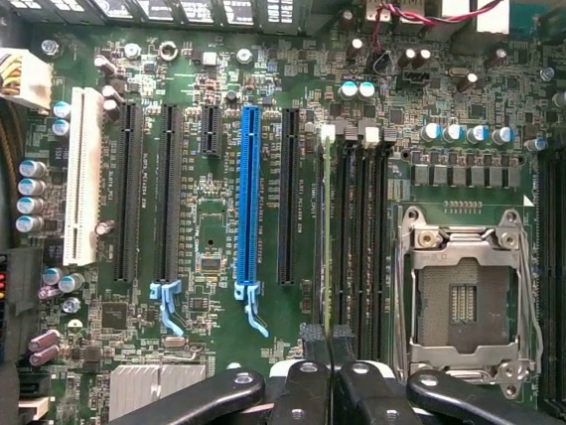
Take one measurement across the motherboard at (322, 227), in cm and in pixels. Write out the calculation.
True size ≈ 27.1 cm
Opposite edges: (20, 224), (539, 230)
Size in the image = √((539 - 20)² + (230 - 224)²) = 519 px
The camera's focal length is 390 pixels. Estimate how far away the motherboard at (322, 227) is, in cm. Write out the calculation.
Depth = focal length × true size / size in the image = 390 × 27.1 / 519 = 20.4 cm
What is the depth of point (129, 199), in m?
0.191
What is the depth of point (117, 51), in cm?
20.4
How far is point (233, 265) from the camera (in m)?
0.203
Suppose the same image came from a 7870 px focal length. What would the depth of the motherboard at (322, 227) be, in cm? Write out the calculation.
Depth = focal length × true size / size in the image = 7870 × 27.1 / 519 = 410.9 cm
